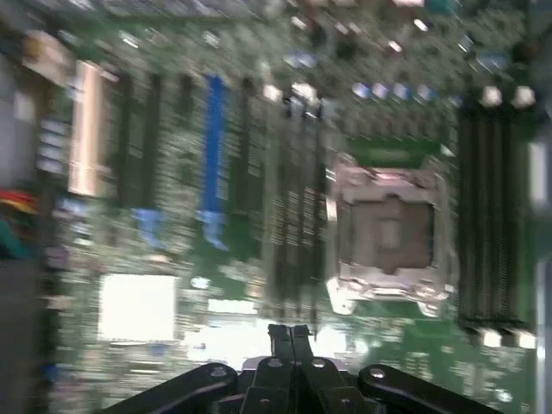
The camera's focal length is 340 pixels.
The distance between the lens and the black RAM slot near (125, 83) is 8.9 inches.
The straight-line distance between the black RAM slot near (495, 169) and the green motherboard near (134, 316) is 9.9 inches.
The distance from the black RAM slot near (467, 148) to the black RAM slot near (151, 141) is 8.2 inches.
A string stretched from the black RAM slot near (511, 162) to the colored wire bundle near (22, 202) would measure 12.0 inches.
